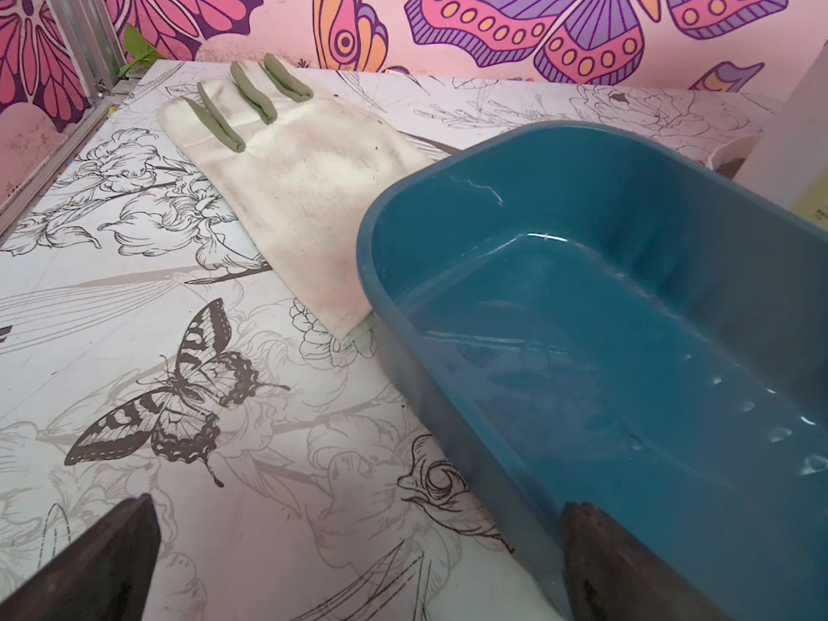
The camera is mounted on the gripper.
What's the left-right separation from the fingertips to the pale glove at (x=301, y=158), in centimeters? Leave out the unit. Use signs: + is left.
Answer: 4.0
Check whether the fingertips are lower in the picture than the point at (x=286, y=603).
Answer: no
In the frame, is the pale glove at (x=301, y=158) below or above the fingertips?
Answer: above
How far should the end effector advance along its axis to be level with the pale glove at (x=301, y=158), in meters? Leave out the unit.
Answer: 0.230
